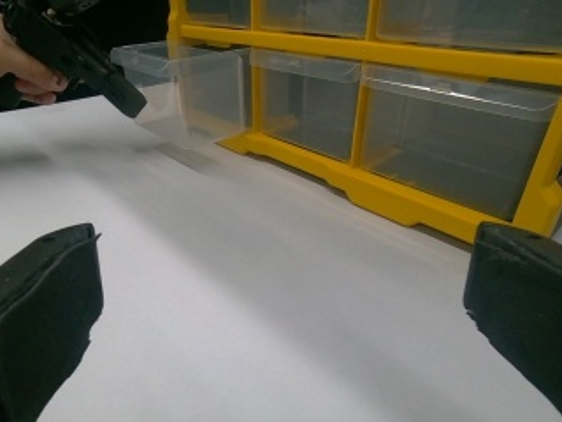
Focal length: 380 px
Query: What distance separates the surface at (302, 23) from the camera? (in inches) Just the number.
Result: 12.1
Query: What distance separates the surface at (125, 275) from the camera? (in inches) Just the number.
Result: 9.1
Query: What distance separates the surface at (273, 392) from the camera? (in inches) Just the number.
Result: 6.6
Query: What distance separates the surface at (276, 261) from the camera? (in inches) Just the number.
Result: 9.9
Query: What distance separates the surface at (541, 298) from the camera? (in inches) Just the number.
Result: 3.0
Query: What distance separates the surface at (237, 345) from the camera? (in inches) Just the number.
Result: 7.5
